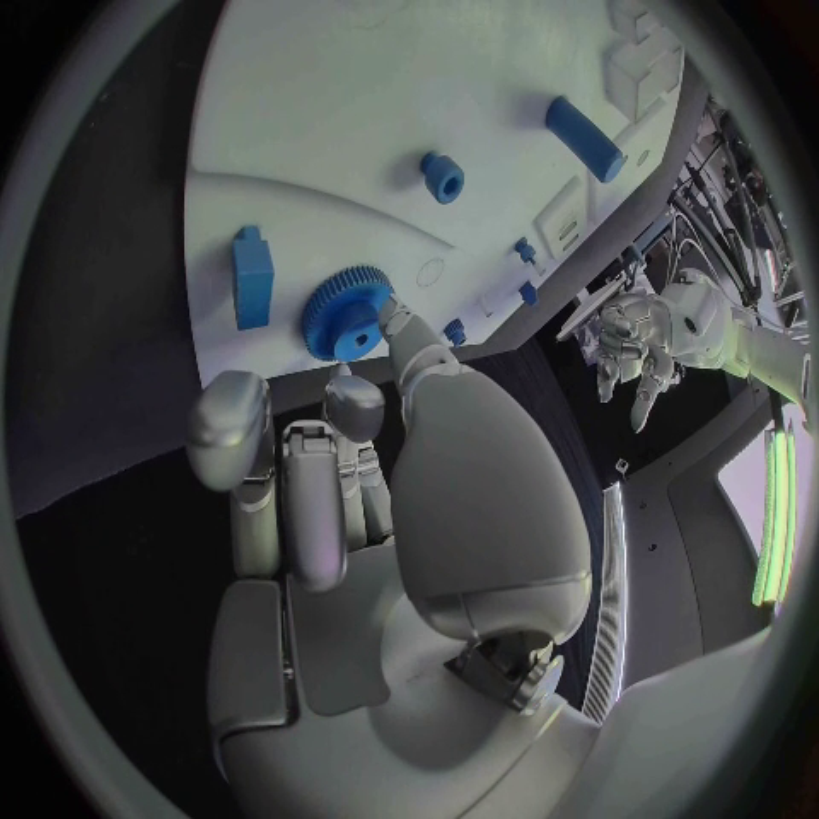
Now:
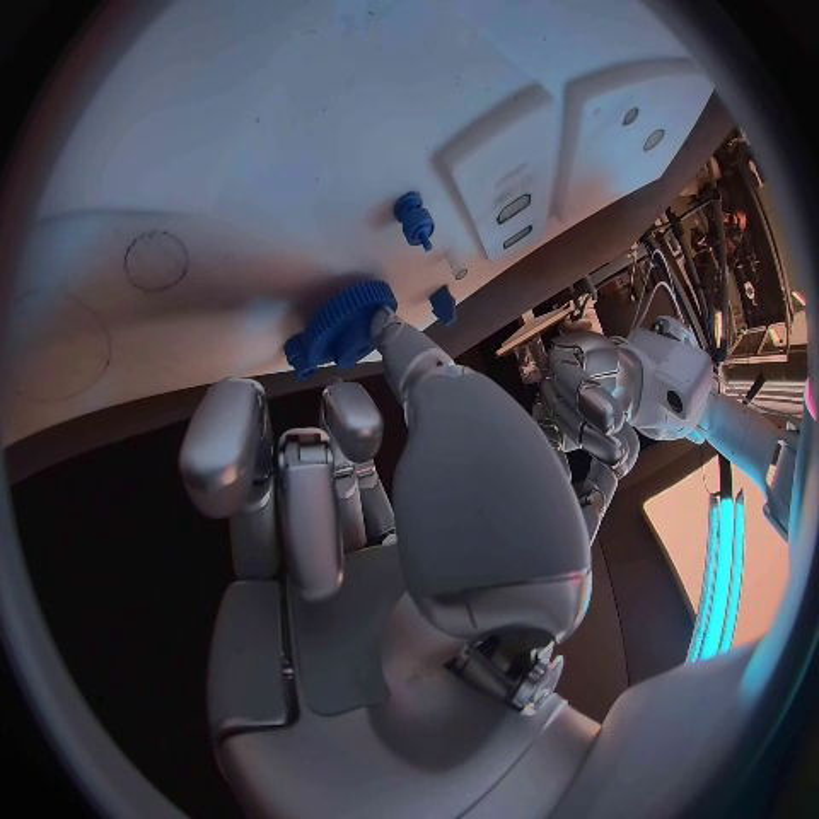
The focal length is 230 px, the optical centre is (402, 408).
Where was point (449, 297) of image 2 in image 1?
[531, 287]
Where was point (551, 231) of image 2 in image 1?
[590, 229]
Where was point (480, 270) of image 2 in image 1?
[550, 266]
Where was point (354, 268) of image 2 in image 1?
[492, 277]
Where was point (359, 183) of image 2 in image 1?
[506, 238]
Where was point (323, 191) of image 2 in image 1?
[494, 243]
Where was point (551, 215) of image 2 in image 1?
[589, 222]
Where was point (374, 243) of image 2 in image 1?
[504, 262]
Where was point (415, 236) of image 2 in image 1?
[528, 258]
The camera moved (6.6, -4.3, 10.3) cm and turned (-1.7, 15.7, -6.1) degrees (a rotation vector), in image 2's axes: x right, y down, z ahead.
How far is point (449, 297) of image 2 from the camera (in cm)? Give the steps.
In image 1: (531, 287)
Lens distortion: too large to triangulate
Estimated depth: about 18.0 cm
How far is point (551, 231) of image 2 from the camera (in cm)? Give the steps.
In image 1: (590, 229)
Lens distortion: too large to triangulate
Estimated depth: about 15.2 cm
